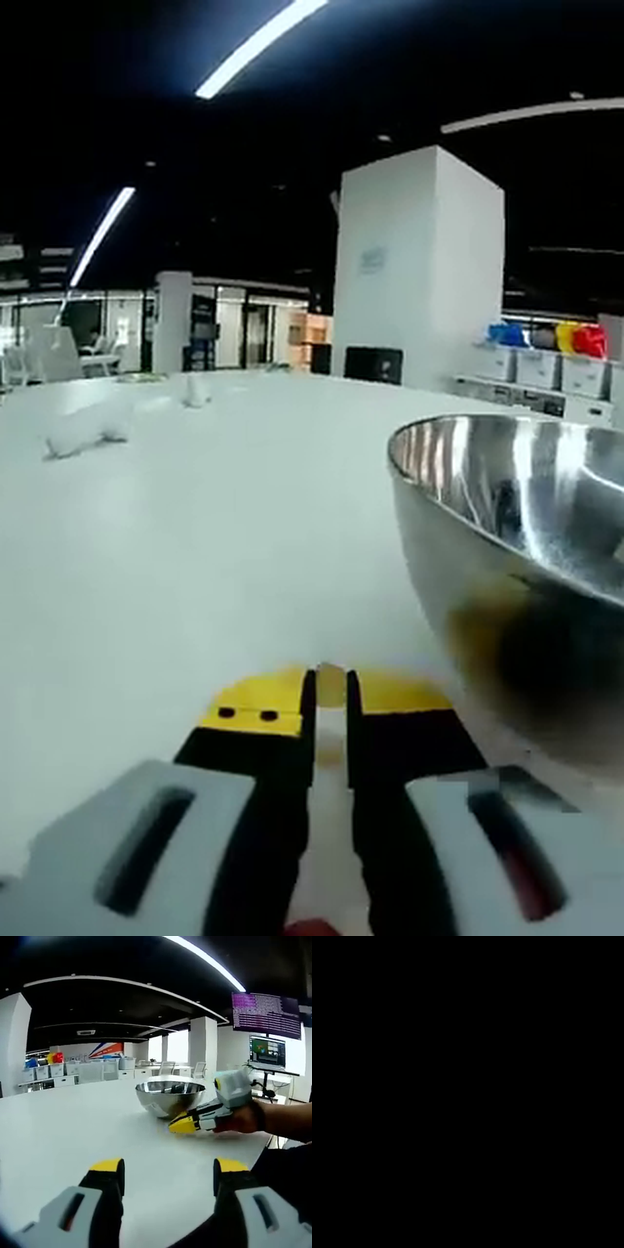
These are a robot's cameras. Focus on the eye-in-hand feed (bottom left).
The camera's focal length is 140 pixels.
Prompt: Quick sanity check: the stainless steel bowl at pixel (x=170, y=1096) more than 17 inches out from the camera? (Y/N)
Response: N

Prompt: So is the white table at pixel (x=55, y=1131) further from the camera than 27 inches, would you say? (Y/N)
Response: N

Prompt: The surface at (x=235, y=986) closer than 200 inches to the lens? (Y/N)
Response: Y

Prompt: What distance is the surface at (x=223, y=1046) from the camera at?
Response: approximately 180.2 inches

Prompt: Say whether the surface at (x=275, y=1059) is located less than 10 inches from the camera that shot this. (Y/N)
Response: N

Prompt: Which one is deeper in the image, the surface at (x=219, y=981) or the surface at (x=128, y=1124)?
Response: the surface at (x=219, y=981)

